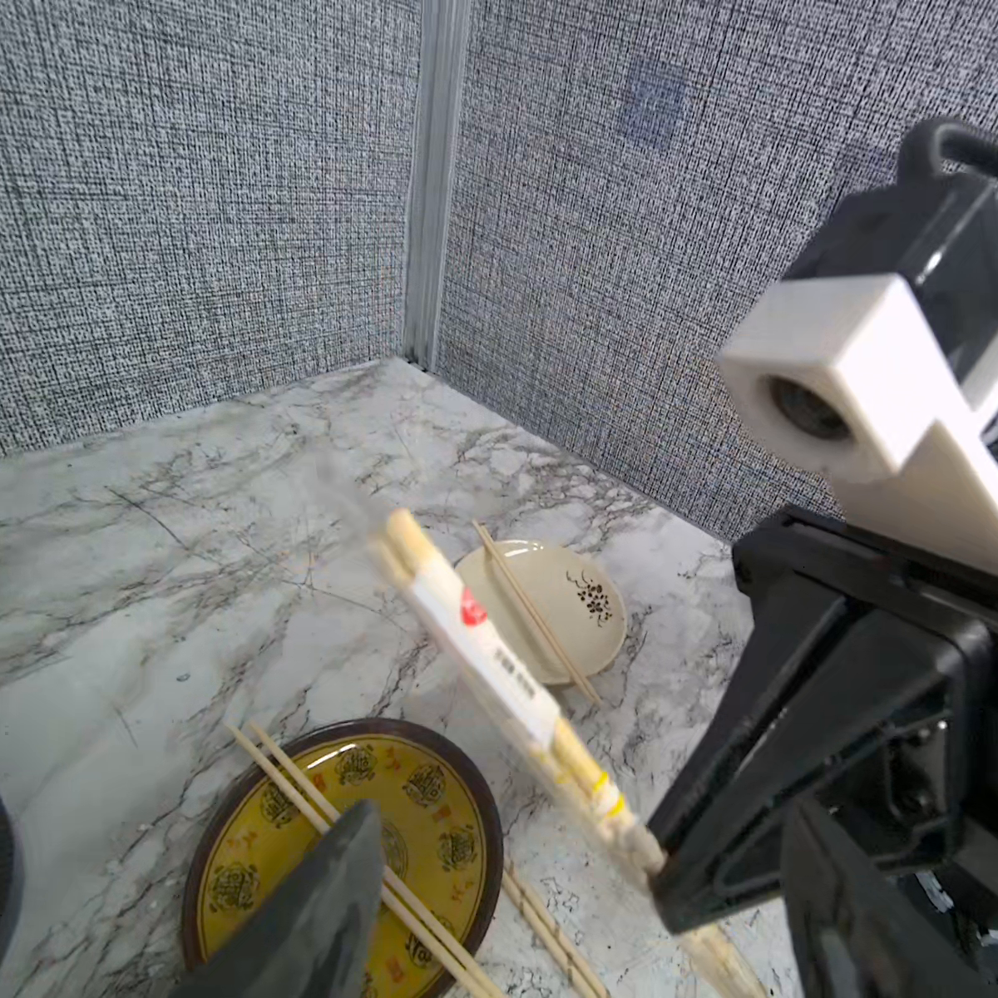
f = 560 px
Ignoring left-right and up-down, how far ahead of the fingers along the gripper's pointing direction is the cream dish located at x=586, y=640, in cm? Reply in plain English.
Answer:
Along the tool axis, the cream dish located at x=586, y=640 sits beyond the tool tip by 30 cm.
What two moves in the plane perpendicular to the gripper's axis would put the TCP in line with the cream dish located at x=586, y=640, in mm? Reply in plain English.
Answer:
In the gripper's own frame, pointing the fingers straight at the cream dish located at x=586, y=640 calls for a shift of 12 mm right and 206 mm down.
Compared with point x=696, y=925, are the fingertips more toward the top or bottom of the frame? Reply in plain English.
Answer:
The fingertips are nearer the top of the frame than point x=696, y=925.
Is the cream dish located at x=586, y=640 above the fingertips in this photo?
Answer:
Yes.
